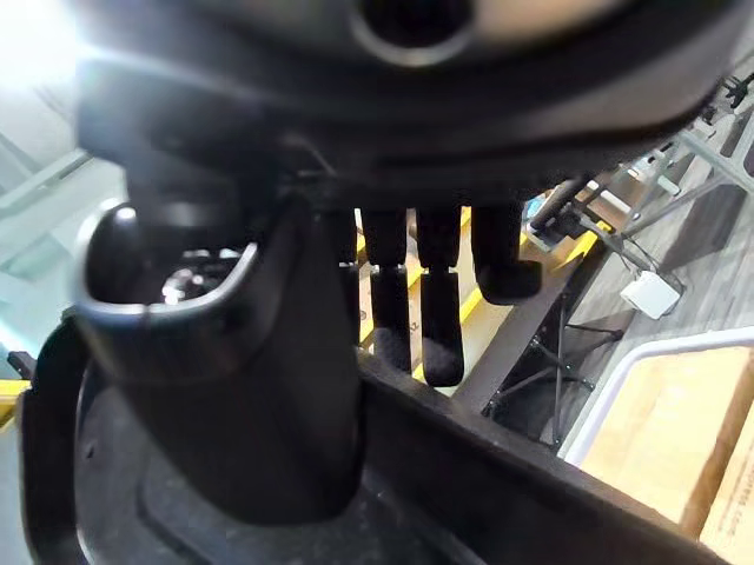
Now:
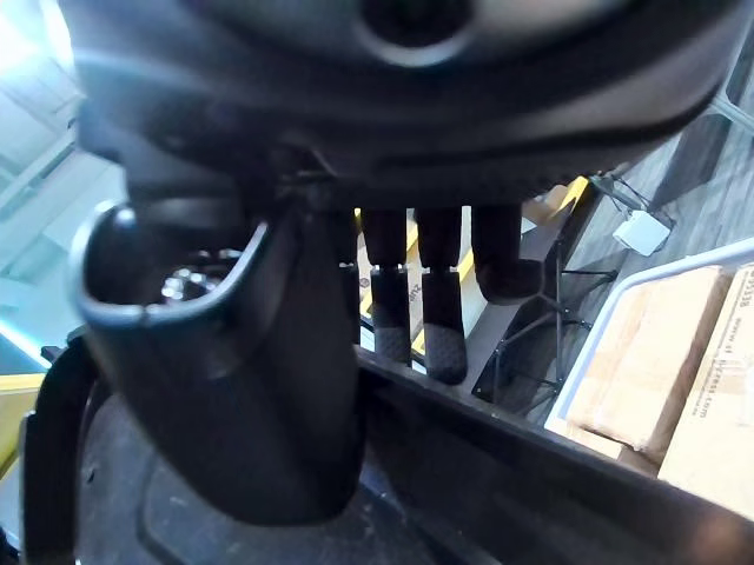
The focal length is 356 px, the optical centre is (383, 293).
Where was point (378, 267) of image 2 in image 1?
on the gripper
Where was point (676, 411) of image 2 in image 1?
[698, 520]
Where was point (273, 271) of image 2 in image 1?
on the gripper
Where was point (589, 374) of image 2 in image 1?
[594, 455]
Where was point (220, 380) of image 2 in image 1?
on the gripper
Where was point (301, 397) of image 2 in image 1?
on the gripper
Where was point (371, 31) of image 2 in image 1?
on the gripper
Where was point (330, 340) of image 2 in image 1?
on the gripper
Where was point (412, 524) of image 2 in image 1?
moved
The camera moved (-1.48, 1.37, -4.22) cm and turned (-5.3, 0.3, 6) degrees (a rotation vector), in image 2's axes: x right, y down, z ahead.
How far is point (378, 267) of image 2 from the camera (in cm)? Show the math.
In image 1: it moves with the camera, so can't triangulate
Depth ≈ 13.5 cm
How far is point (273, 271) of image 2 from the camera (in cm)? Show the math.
In image 1: it moves with the camera, so can't triangulate
Depth ≈ 5.1 cm
